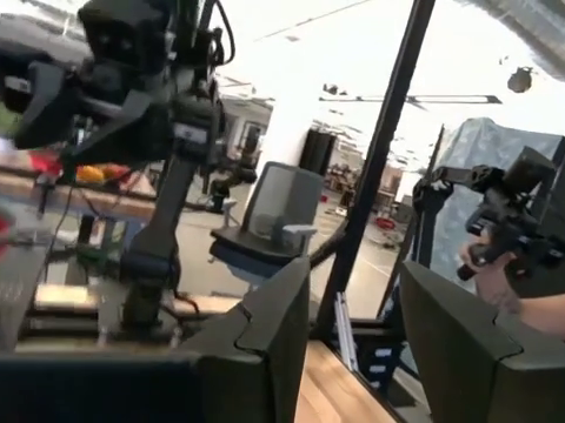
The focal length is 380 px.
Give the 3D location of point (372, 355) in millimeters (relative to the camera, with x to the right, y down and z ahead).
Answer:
(210, 335, 864)

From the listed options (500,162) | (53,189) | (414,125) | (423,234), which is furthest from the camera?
(414,125)

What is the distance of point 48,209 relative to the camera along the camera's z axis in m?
1.445

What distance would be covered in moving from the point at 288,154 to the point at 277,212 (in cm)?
240.4

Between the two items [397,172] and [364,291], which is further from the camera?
[397,172]

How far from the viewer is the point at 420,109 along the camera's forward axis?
4.437 metres

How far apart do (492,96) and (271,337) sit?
15.551ft

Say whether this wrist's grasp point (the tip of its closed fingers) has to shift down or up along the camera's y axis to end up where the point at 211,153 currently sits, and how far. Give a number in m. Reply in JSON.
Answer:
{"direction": "up", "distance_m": 0.072}

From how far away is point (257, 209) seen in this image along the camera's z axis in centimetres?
286.9

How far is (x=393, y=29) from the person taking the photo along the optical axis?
446.6 cm

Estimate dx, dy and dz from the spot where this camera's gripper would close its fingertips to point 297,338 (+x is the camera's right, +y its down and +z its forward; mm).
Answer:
(-18, 8, -24)

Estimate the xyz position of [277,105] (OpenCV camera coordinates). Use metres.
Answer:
(-0.054, -1.351, 4.887)

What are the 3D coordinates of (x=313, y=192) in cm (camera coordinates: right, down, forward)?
(23.3, -14.0, 276.9)

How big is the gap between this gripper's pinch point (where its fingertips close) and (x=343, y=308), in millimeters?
703

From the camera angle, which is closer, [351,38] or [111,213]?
[111,213]

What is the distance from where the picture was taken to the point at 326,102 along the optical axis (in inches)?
192.22

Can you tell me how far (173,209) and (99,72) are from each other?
323 mm

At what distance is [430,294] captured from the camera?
0.079 metres

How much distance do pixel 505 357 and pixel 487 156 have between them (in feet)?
8.564

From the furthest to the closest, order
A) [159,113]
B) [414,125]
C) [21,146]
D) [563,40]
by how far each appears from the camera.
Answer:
1. [414,125]
2. [563,40]
3. [159,113]
4. [21,146]

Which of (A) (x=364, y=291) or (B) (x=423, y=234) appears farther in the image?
(A) (x=364, y=291)

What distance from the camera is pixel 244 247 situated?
243.3 cm

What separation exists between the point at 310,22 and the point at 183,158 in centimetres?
482.7

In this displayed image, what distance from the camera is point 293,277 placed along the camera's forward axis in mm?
92

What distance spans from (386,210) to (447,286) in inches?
186.66

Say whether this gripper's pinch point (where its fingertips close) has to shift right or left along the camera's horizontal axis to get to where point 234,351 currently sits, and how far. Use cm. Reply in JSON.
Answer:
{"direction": "left", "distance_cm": 2.9}

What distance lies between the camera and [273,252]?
2.479 metres
